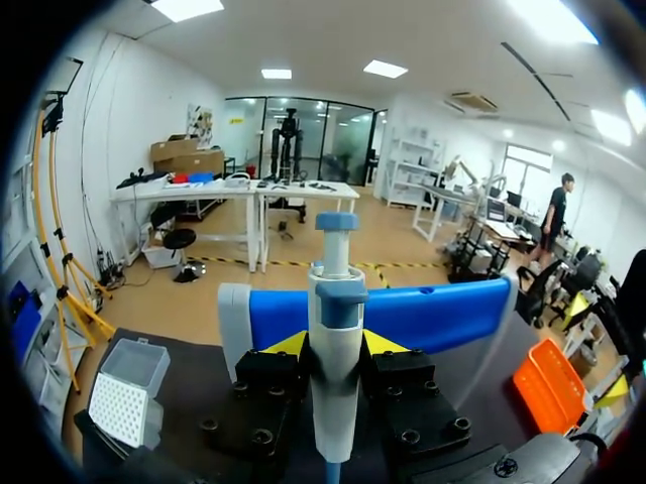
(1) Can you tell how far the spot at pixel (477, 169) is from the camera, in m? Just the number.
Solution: 4.455
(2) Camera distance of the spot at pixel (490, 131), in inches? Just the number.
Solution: 153.1
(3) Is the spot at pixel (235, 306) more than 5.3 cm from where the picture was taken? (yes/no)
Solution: yes
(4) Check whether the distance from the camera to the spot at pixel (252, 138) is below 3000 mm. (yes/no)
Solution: no
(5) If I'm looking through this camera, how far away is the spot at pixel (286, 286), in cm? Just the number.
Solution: 173.0
